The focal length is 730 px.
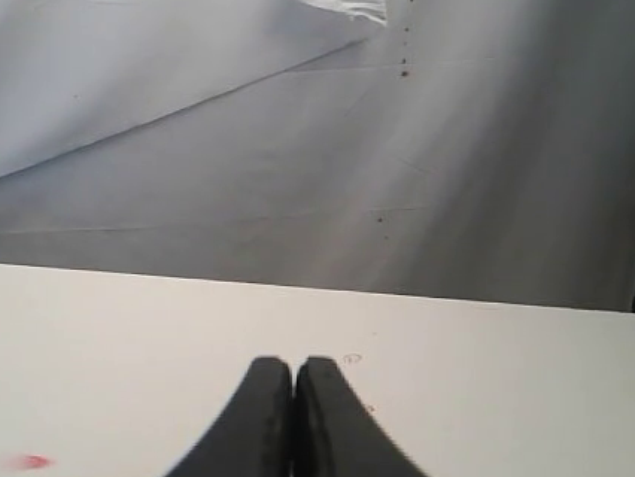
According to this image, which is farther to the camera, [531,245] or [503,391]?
[531,245]

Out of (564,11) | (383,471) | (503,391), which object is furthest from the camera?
(564,11)

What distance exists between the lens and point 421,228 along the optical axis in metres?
1.31

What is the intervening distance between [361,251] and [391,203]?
0.339 feet

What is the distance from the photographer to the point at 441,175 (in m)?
1.27

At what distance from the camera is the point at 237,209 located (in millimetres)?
1294

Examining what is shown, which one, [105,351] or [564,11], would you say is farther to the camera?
[564,11]

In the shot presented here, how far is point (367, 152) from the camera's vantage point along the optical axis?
49.57 inches

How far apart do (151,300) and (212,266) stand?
65.0 centimetres

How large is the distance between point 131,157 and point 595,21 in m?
0.78

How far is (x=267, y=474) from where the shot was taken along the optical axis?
79mm

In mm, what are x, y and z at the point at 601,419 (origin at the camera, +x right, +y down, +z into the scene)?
(206, 132, 547)

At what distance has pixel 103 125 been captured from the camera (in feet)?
4.04

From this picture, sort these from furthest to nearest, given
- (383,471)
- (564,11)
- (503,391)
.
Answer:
(564,11) → (503,391) → (383,471)

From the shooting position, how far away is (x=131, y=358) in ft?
1.90

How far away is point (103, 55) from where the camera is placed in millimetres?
1184

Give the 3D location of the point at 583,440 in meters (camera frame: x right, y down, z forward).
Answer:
(0.184, 0.140, 0.522)

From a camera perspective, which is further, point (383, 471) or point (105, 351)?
point (105, 351)

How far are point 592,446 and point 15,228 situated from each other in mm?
1071

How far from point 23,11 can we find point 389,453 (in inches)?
48.23

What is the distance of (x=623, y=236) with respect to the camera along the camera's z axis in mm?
1284

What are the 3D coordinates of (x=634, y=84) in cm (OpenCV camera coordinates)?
(49.6, -24.2, 119.0)

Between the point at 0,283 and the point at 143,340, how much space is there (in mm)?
180
